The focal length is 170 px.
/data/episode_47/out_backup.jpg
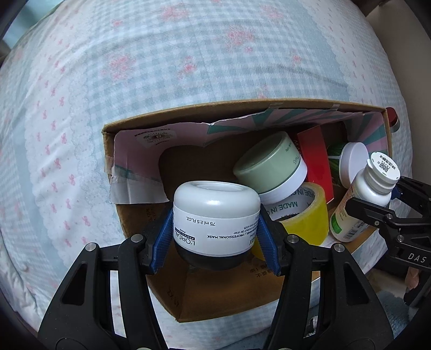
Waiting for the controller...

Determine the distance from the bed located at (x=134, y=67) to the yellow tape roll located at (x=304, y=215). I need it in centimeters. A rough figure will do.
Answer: 25 cm
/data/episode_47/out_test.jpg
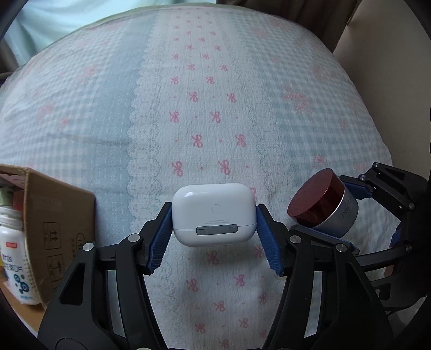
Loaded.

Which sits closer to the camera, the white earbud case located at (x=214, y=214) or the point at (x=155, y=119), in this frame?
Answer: the white earbud case located at (x=214, y=214)
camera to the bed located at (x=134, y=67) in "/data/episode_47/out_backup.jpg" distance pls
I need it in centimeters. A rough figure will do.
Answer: 17 cm
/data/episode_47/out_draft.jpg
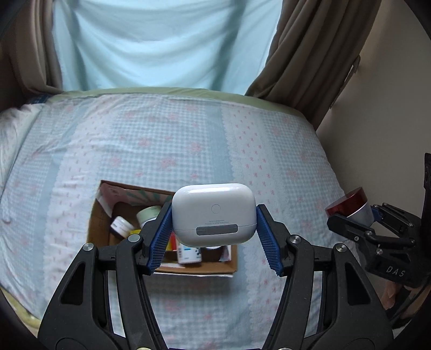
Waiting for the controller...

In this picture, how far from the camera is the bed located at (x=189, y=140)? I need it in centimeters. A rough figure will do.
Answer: 56 cm
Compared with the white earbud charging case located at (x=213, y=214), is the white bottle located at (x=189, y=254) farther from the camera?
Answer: yes
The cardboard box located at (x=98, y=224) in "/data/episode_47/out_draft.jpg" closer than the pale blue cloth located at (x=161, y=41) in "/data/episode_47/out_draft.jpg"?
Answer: yes
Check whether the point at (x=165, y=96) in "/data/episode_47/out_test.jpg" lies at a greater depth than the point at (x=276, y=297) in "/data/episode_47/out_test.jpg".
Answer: yes
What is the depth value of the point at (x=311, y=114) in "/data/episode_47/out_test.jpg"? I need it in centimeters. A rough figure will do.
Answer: 21 cm
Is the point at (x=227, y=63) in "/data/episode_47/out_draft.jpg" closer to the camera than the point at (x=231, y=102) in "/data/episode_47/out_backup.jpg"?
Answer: no
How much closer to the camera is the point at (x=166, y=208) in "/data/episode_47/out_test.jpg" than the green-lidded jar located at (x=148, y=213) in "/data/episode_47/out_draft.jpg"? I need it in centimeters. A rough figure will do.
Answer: 23 cm
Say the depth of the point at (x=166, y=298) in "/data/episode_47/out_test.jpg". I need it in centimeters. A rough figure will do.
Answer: 12 cm
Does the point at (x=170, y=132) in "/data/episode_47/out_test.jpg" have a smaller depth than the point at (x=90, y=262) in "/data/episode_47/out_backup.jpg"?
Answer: no
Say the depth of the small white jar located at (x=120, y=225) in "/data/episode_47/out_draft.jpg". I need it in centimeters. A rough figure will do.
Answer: 32 cm
